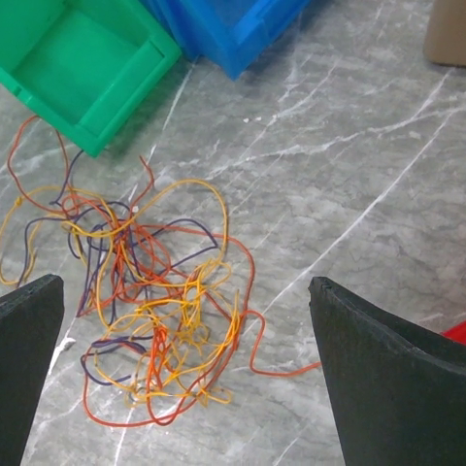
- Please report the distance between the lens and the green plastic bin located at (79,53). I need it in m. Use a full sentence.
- Seen from the camera, the green plastic bin lies at a depth of 0.422 m.
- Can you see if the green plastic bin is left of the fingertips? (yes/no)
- Yes
